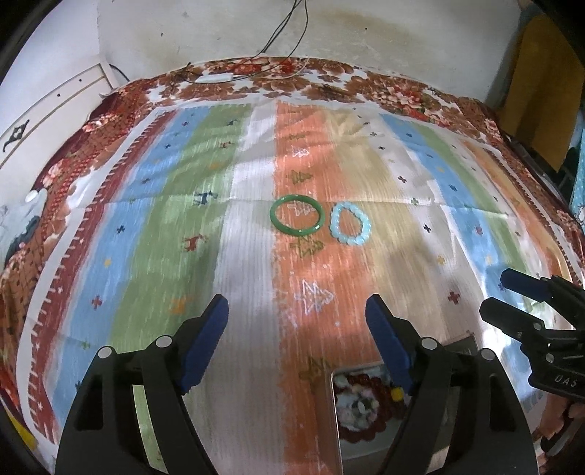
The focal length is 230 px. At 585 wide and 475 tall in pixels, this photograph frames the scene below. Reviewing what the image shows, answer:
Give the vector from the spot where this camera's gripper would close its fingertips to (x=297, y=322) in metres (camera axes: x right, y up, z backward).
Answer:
(0.001, -0.046, -0.085)

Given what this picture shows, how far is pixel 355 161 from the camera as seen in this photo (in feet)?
1.300

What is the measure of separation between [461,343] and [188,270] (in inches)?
11.34

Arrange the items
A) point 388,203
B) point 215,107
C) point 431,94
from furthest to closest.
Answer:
1. point 431,94
2. point 215,107
3. point 388,203

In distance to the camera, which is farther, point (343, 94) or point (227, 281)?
point (343, 94)

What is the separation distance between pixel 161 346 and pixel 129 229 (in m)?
0.278

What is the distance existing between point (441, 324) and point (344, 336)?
5.00 inches

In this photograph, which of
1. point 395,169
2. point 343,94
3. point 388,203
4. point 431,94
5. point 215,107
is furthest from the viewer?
point 431,94

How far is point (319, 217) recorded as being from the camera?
30.4 cm

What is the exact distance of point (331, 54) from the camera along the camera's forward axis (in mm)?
712

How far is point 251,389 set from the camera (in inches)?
6.57

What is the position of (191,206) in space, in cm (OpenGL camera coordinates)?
(-15.0, 4.9, -29.3)

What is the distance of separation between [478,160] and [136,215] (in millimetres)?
917

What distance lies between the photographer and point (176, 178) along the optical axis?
0.329m

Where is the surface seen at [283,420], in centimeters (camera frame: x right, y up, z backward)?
(-1.1, -15.8, -15.3)

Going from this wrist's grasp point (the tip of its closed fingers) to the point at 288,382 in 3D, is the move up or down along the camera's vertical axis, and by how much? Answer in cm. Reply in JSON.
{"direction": "down", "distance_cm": 9.4}

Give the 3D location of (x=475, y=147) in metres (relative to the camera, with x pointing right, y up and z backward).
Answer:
(0.684, 0.361, -0.602)

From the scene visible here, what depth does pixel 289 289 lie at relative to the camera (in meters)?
0.236

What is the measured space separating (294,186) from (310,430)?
0.318m

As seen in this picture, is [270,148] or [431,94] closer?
[270,148]

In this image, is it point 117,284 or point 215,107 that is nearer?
point 117,284

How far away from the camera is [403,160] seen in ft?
1.365

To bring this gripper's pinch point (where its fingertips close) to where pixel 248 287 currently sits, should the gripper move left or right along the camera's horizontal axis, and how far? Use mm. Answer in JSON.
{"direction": "left", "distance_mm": 50}

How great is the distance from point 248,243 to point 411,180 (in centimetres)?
31.6

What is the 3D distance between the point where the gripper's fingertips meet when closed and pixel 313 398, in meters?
0.117

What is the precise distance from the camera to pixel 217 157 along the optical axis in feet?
1.213

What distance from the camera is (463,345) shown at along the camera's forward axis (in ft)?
0.464
